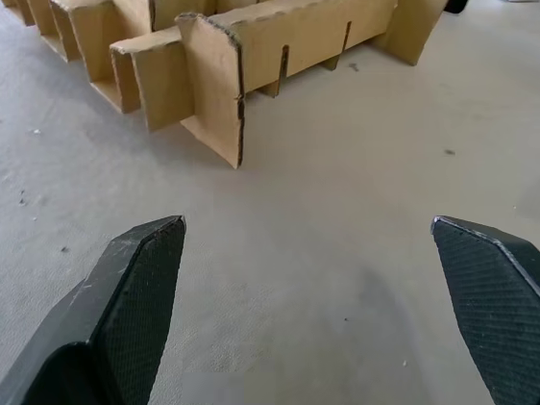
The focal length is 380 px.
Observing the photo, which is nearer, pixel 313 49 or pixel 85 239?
pixel 85 239

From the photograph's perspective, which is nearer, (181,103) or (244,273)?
(244,273)

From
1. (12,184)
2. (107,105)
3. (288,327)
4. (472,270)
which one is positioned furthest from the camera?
(107,105)

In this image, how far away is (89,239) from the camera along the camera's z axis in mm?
118

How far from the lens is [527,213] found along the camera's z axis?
140mm

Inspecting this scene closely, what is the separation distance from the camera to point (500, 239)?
0.249 feet

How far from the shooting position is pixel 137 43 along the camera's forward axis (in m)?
0.13

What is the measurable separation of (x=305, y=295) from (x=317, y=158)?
0.195ft

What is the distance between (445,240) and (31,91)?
172 millimetres

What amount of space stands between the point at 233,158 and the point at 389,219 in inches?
2.39

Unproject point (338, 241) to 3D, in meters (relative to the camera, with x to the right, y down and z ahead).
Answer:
(0.023, 0.013, 0.127)

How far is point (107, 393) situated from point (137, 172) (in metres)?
0.09

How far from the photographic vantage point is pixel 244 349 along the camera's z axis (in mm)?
101

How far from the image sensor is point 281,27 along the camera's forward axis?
5.78 inches

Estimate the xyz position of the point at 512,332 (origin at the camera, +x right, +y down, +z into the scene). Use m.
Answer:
(0.045, 0.024, 0.068)

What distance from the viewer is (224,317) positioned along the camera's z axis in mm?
106

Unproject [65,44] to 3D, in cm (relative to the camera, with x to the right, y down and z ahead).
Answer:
(-8.7, -6.7, 16.2)

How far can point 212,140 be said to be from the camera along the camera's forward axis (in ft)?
0.48

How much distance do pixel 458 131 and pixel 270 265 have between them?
0.370 feet

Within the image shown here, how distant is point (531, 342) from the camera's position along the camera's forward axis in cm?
6.3

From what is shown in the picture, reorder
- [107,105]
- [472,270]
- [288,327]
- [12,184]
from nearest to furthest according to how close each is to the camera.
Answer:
[472,270] < [288,327] < [12,184] < [107,105]

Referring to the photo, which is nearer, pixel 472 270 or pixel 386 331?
pixel 472 270

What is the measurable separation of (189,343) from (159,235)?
34mm
